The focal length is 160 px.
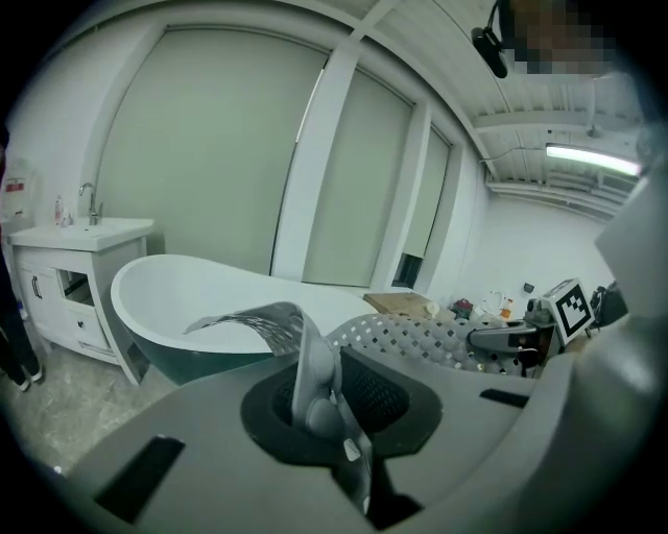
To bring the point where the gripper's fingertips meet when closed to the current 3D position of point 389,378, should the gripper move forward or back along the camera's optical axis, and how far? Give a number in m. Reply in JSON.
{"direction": "back", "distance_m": 0.042}

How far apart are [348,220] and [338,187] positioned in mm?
290

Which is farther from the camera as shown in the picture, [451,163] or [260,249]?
[451,163]

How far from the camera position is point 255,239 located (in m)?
1.050

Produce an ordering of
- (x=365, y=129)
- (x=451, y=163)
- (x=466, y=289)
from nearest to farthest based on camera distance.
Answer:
1. (x=365, y=129)
2. (x=451, y=163)
3. (x=466, y=289)

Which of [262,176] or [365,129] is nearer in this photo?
[262,176]

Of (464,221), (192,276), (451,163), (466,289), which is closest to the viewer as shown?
(192,276)

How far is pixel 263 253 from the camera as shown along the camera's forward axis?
43.58 inches

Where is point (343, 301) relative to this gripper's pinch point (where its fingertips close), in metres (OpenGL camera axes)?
(0.062, -0.180, -0.934)

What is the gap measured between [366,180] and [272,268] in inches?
42.39

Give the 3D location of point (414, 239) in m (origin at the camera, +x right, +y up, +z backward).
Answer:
(0.990, 0.341, -1.784)

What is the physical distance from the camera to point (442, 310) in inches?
45.58

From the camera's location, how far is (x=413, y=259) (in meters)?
2.078

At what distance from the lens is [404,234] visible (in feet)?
4.574

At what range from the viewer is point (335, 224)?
1293 millimetres

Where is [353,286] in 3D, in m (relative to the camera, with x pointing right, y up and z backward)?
(0.199, -0.192, -1.572)

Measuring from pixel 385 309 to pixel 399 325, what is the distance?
701mm

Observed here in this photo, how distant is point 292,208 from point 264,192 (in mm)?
249

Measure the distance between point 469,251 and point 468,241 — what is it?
8.55 inches

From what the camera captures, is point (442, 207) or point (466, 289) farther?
point (466, 289)

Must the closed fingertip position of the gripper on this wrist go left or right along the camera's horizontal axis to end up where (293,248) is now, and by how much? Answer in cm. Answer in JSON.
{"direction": "left", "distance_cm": 27.8}

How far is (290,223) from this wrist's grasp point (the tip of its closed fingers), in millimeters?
988

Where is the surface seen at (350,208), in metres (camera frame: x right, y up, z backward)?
(0.142, 0.507, -1.296)

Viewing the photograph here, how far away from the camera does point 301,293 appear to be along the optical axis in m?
1.020

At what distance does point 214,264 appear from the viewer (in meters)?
0.822

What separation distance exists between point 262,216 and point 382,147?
1.233 m

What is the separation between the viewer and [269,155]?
90.6 cm
